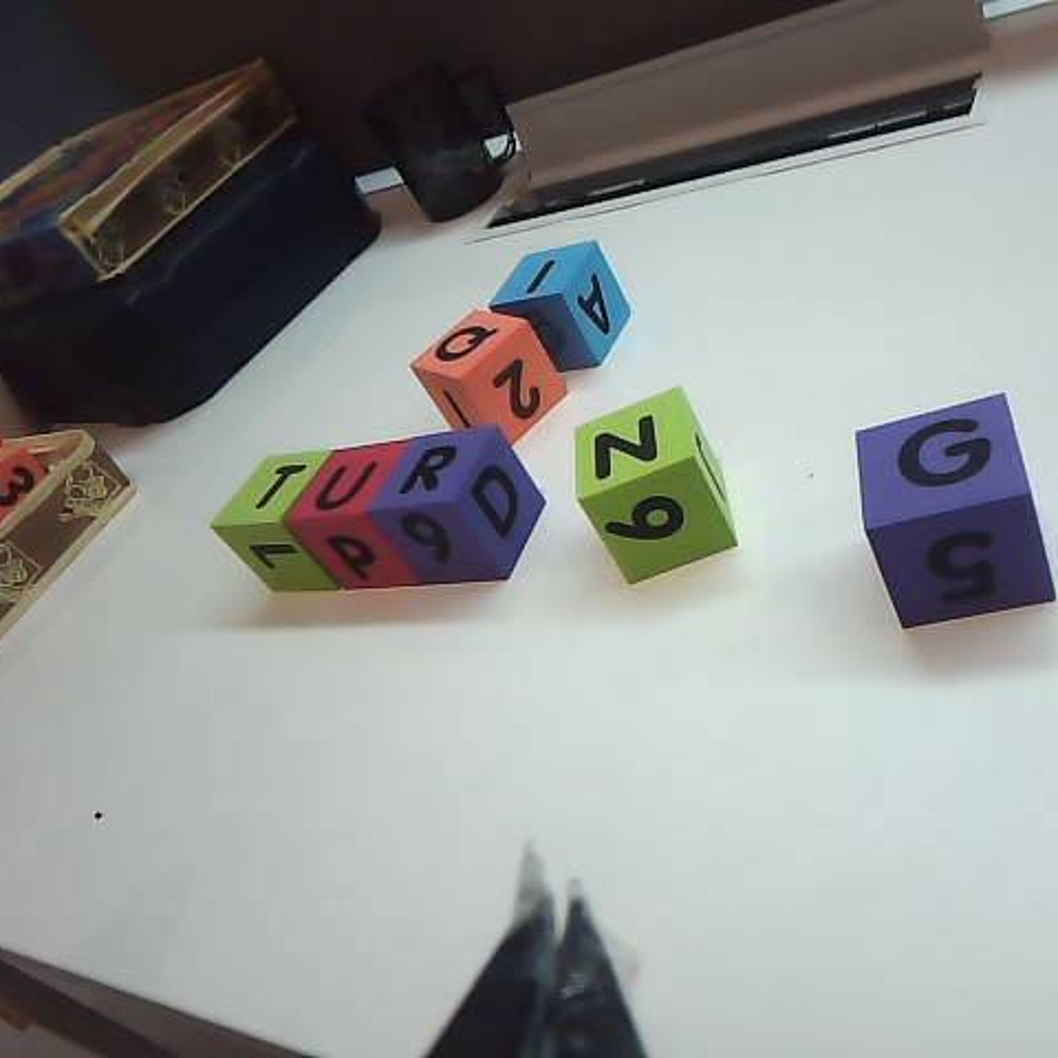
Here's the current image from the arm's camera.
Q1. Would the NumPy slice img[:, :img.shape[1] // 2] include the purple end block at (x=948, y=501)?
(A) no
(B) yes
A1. A

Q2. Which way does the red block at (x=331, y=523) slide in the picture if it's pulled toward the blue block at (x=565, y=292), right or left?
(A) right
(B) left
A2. A

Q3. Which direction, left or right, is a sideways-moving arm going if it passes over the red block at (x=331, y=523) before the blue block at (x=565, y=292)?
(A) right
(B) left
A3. A

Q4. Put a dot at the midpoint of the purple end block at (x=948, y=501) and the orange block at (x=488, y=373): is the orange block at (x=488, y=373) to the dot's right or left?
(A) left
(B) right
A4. A

